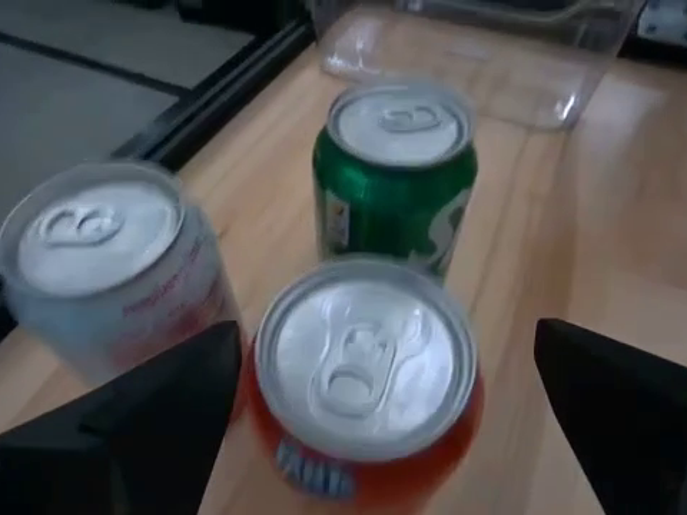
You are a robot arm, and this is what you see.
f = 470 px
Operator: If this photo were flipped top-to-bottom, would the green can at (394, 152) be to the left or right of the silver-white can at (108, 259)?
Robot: right
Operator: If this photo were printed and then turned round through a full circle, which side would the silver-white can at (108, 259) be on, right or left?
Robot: left
